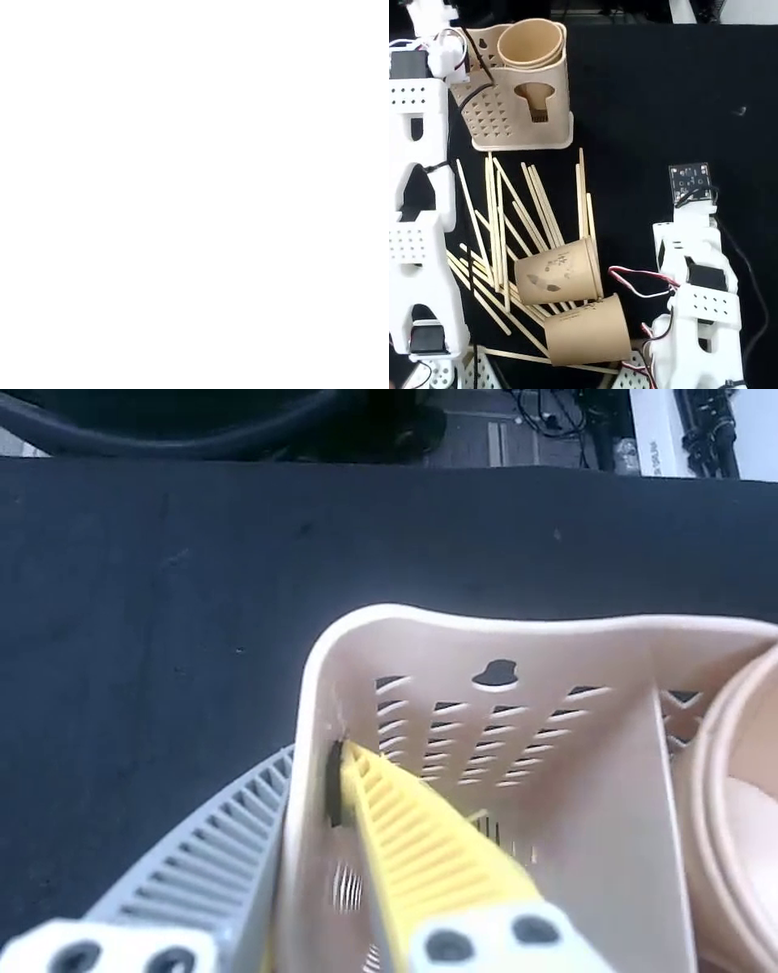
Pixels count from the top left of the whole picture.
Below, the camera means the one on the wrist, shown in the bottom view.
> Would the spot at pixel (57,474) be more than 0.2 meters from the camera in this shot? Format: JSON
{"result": true}
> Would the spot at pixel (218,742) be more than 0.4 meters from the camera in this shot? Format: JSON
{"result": false}
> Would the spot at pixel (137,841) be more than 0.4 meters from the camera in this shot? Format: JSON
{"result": false}
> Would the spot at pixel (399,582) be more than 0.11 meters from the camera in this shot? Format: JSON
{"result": true}
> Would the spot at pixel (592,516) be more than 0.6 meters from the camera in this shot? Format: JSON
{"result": false}
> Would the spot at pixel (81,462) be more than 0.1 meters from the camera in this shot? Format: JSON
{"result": true}
